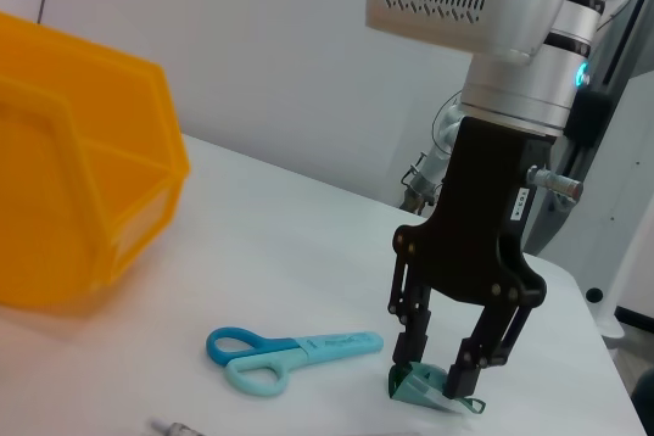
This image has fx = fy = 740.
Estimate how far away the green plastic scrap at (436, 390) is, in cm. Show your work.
Physical size ≈ 2.2 cm
Edge pixels: (432, 408), (441, 370)
Size in pixels = sqrt((441 - 432)^2 + (408 - 370)^2) = 39 px
Depth = focal length * physical size / size in pixels = 740 * 2.2 / 39 = 41.7 cm
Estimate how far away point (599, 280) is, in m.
1.972
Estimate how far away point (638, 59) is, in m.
1.863
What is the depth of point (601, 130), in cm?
190.5
